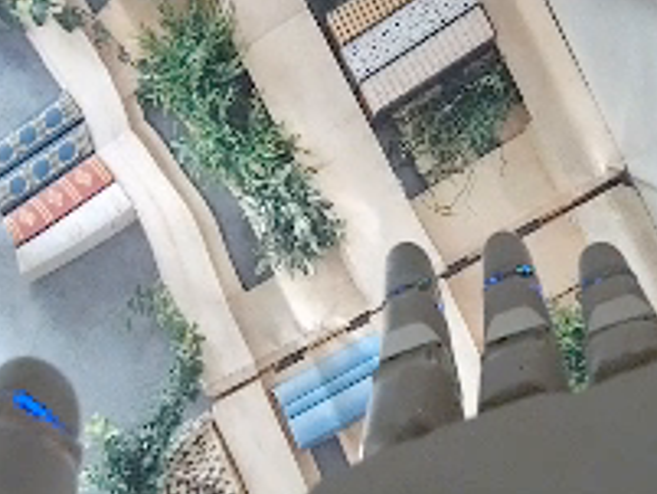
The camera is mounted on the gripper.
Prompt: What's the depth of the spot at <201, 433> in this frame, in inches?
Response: Its depth is about 29.7 inches.

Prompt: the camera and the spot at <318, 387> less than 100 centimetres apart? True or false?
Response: true

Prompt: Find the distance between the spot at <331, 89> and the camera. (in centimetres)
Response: It's 66.4 centimetres away.

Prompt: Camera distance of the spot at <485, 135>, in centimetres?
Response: It's about 64.0 centimetres away.

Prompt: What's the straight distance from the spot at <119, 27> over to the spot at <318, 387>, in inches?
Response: Roughly 14.8 inches.

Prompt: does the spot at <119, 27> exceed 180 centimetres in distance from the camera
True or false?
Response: false

